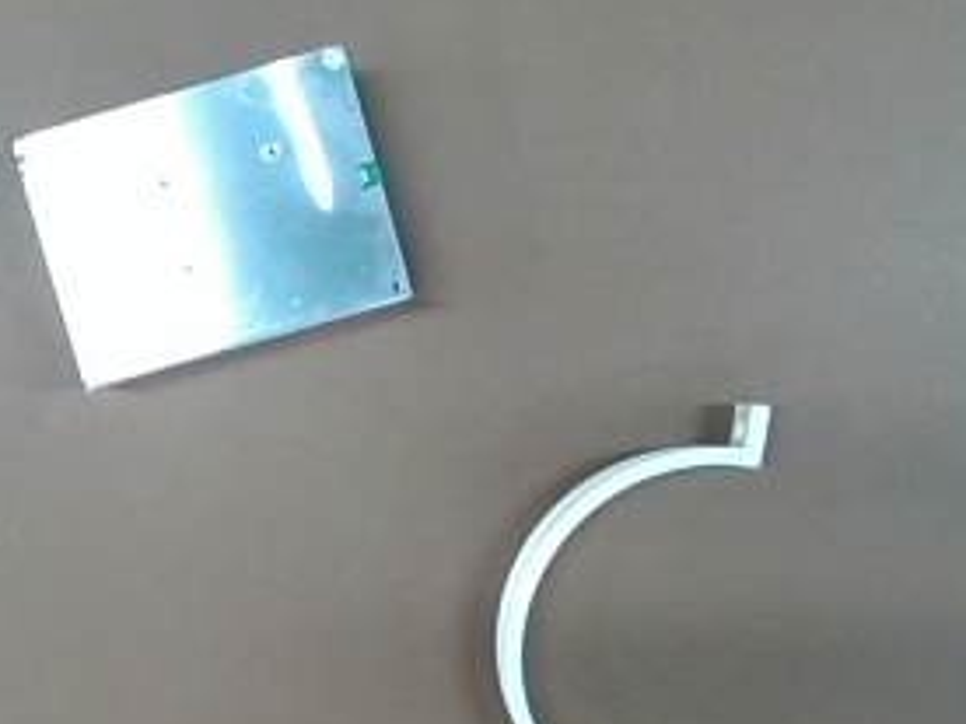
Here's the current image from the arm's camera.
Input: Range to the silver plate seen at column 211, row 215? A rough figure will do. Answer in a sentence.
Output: In camera coordinates, the silver plate seen at column 211, row 215 has a depth of 20 in.
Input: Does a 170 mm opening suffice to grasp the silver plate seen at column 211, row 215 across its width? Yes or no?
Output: yes
